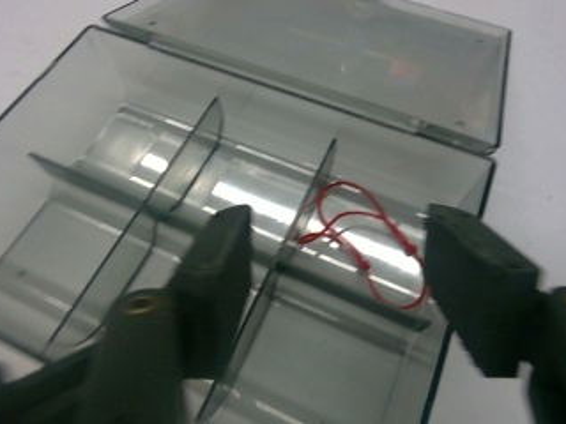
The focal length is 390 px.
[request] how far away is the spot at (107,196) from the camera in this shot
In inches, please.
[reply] Around 7.2 inches.
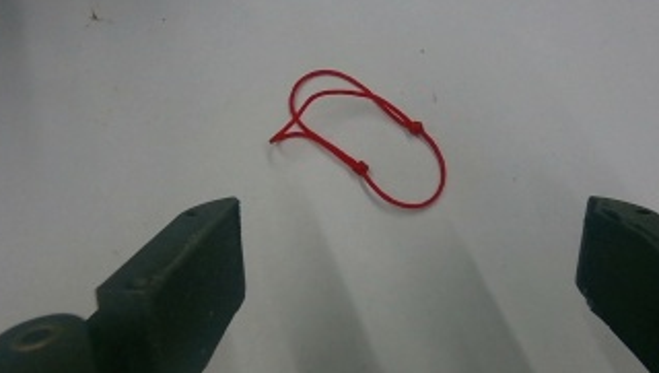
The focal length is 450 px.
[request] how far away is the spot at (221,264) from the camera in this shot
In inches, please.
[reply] Around 3.4 inches.
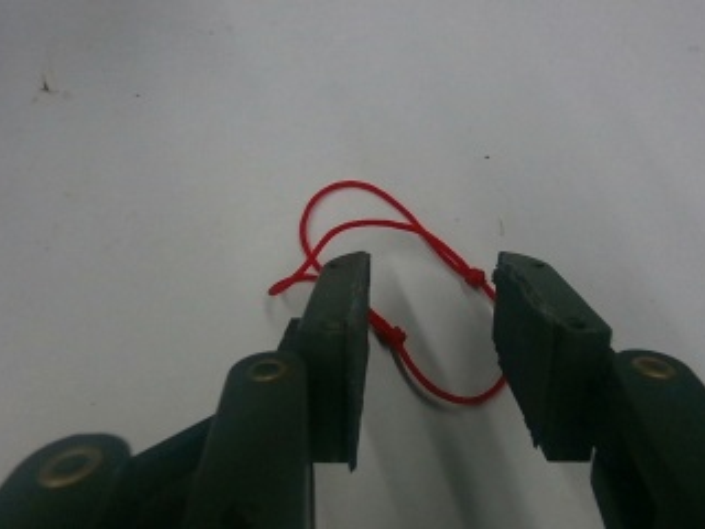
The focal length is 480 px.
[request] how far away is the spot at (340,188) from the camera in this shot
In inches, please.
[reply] Around 5.0 inches.
